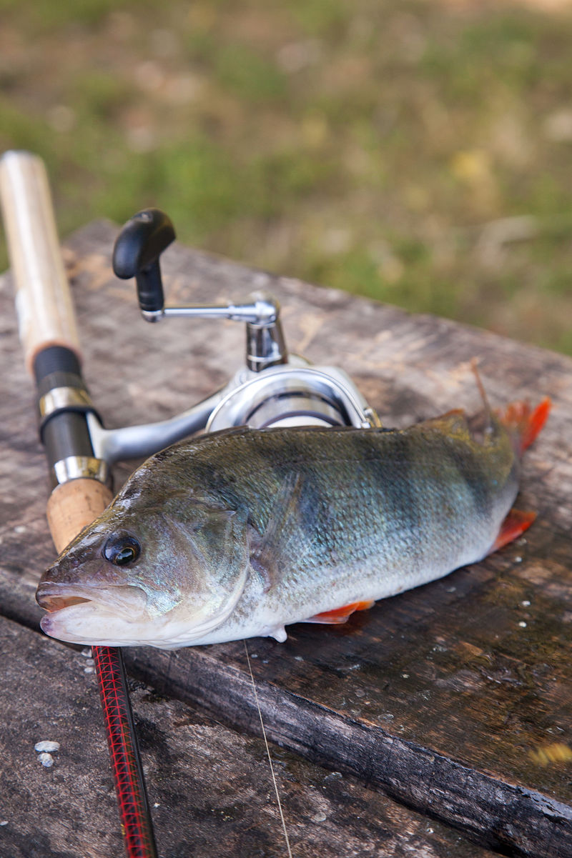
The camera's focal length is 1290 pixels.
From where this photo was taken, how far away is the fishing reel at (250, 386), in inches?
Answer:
~22.7 inches
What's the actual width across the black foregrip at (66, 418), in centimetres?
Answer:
~2.4 centimetres
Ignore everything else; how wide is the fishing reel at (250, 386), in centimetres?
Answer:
~10.2 centimetres
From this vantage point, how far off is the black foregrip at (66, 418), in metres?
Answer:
~0.607 metres
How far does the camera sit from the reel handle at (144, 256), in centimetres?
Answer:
~54.5 centimetres
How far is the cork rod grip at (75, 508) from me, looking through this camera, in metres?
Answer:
~0.562 metres
